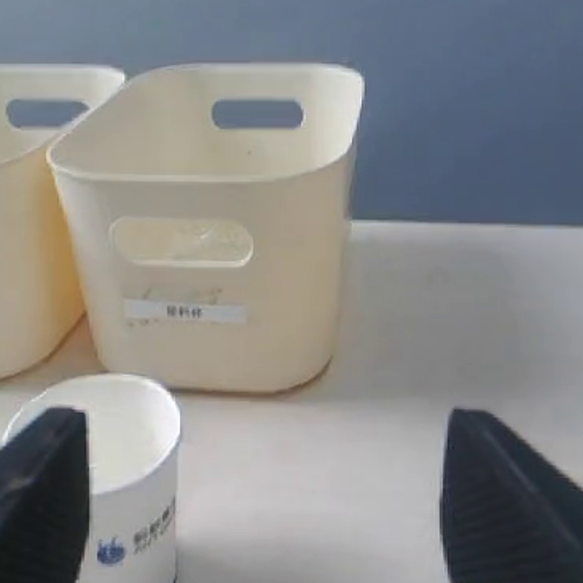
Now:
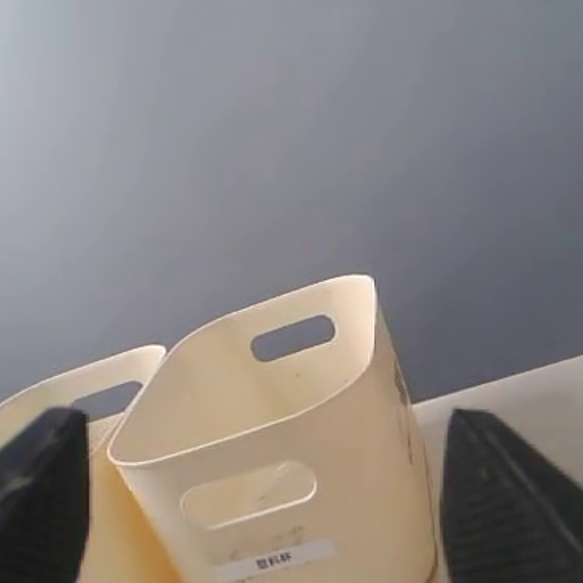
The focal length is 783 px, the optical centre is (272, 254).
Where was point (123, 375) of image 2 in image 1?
[69, 90]
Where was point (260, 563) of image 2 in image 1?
[170, 309]
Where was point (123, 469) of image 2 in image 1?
[58, 174]
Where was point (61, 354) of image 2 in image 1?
[1, 53]
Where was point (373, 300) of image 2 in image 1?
[357, 100]
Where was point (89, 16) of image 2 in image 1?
out of view
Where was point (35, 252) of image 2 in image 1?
out of view
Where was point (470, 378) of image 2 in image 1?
[399, 216]
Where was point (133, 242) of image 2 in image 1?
out of view
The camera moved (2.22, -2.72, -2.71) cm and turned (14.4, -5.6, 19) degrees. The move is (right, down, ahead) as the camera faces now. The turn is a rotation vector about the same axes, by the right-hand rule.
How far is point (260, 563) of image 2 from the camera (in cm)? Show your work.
Match in image 1: (170, 309)
Lens distortion: small
With the camera's turn undone = (170, 309) rotated by (-14.4, 5.6, -19) degrees = (301, 530)
Parallax in x = 301 - 260 = 41 px
Pixels from centre = 301 - 272 = 29 px
Depth = (focal length × move right - pixels from centre × move ahead) / parallax = (783 × 2.22 - 29 × (-2.71)) / 41 = (1738.26 - (-78.59)) / 41 = 1816.85 / 41 = 44.3 cm
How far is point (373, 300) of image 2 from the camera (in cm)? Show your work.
Match in image 1: (357, 100)
Lens distortion: small
With the camera's turn undone = (357, 100) rotated by (-14.4, 5.6, -19) degrees = (409, 263)
Parallax in y = 263 - 300 = -37 px
Pixels from centre = 263 - 254 = 9 px
Depth = (focal length × move down - pixels from centre × move ahead) / parallax = (783 × (-2.72) - 9 × (-2.71)) / (-37) = (-2129.76 - (-24.39)) / (-37) = -2105.37 / (-37) = 56.9 cm
